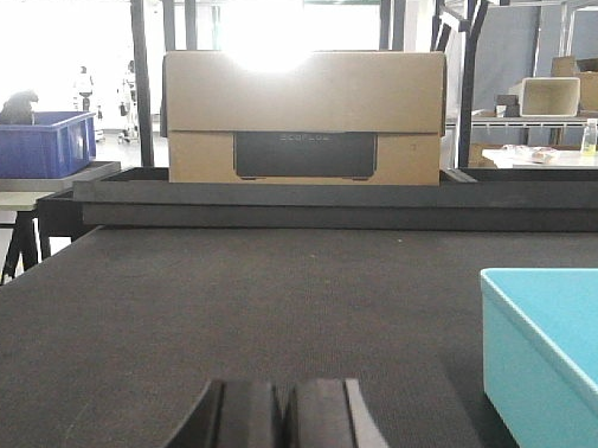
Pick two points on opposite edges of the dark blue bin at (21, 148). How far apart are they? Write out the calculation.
Actual span ≈ 14.1 cm
Edges: (21, 123), (21, 178)
Apparent span = 178 − 123 = 55 px
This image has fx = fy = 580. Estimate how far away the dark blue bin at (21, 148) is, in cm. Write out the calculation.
Depth = focal length × actual span ÷ apparent span = 580 × 14.1 ÷ 55 = 148.7 cm
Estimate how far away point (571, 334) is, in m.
0.472
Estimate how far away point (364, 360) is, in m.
0.531
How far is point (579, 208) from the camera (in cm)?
96.3
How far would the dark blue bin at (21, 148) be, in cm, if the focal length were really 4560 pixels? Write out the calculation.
Depth = focal length × actual span ÷ apparent span = 4560 × 14.1 ÷ 55 = 1169.0 cm
